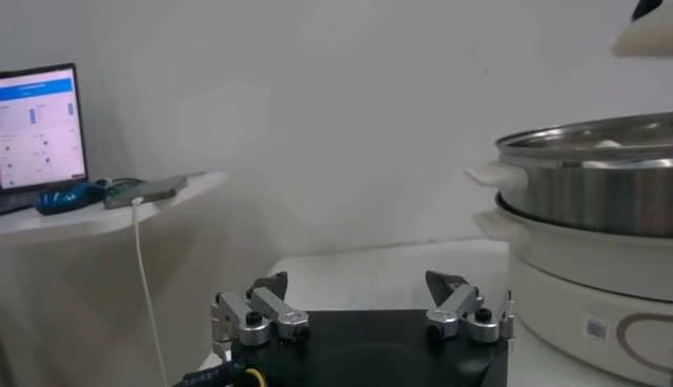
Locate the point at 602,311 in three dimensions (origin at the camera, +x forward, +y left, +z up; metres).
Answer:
(0.297, -0.229, -0.097)

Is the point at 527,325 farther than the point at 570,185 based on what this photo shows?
Yes

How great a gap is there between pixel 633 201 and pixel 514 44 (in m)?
0.47

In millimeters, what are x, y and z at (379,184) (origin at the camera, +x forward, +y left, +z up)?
(715, -87, 30)

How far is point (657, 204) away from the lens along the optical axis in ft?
0.84

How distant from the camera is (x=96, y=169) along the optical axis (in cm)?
80.4

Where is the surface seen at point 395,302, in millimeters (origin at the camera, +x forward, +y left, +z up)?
(509, -87, -151)

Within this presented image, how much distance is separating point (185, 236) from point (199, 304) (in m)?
0.17

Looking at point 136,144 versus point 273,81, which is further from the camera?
point 136,144

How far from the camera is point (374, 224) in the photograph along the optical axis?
734mm

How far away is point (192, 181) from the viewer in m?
0.58

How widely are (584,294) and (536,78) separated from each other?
468mm

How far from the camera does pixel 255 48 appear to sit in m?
0.69

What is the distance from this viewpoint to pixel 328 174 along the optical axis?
726 mm

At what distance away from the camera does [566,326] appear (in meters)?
0.33

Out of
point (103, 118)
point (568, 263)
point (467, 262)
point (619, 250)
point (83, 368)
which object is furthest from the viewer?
point (83, 368)

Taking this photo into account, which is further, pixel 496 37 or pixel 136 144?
pixel 136 144

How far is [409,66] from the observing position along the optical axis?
2.161 ft

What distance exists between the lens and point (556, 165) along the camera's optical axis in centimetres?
30.6

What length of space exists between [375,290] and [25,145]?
0.76 metres

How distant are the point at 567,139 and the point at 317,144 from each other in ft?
1.42

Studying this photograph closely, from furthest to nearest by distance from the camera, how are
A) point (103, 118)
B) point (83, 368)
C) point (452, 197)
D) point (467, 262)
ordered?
point (83, 368), point (103, 118), point (452, 197), point (467, 262)

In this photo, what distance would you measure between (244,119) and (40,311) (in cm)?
78.0
